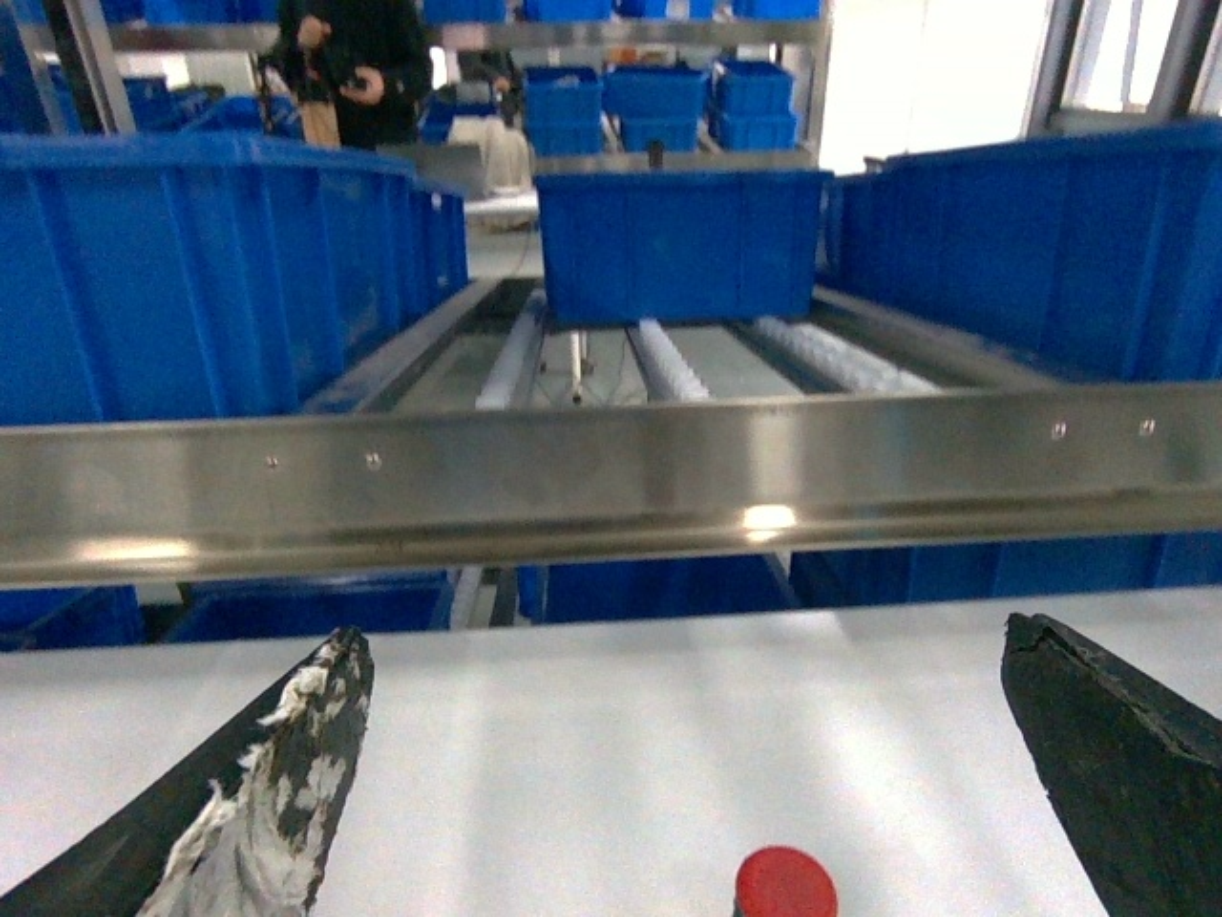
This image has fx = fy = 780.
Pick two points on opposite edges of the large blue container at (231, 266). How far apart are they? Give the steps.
Actual size ≈ 14.9 cm
Edge pixels: (231, 134), (233, 415)
Size in the image = sqrt((233 - 231)^2 + (415 - 134)^2) = 281 px
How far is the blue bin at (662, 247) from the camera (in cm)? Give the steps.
Actual size ≈ 30.7 cm
Edge pixels: (544, 250), (813, 244)
Size in the image = sqrt((813 - 544)^2 + (250 - 244)^2) = 269 px
Distance from the camera = focal length * actual size / size in the image = 780 * 30.7 / 269 = 89.0 cm
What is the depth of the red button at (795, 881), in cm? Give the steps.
Actual size ≈ 3.5 cm
Edge pixels: (737, 881), (831, 881)
Size in the image = 831 - 737 = 94 px
Distance from the camera = focal length * actual size / size in the image = 780 * 3.5 / 94 = 29.0 cm
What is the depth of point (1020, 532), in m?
0.496
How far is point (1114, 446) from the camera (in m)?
0.477
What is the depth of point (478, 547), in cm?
46.8
